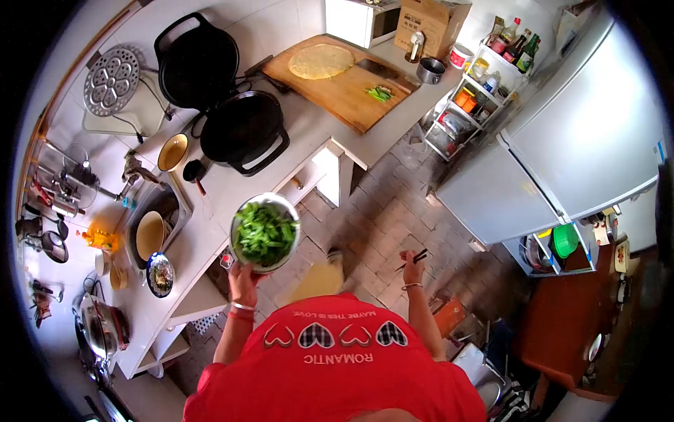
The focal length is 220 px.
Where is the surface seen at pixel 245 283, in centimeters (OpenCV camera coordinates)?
(-22.0, 16.1, 43.2)

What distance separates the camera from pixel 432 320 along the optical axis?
46.9cm

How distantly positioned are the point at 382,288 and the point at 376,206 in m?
0.55

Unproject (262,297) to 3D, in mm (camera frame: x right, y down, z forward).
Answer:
(-493, 515, 1178)

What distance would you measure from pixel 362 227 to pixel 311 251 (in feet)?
1.21

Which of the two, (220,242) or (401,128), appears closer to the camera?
(220,242)

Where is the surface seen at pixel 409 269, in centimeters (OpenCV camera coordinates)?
(17.7, 15.4, 55.2)

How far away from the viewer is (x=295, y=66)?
82.6 cm

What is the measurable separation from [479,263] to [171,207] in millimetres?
1967

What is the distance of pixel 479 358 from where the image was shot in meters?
0.85

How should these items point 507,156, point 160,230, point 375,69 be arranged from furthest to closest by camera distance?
point 507,156 > point 375,69 > point 160,230

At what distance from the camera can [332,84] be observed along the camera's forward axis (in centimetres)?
79.6

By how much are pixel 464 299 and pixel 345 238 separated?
3.565ft

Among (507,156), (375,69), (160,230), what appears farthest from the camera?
(507,156)

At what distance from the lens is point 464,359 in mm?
885

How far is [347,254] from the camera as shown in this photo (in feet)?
4.48

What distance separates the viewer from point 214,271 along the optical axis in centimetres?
135.8

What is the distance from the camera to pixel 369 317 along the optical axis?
30.0cm

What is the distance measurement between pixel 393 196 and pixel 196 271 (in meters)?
1.25

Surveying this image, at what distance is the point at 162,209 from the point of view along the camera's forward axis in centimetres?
75.8

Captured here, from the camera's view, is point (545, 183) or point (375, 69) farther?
point (375, 69)

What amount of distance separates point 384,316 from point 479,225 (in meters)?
1.21

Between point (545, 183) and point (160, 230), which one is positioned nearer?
point (545, 183)
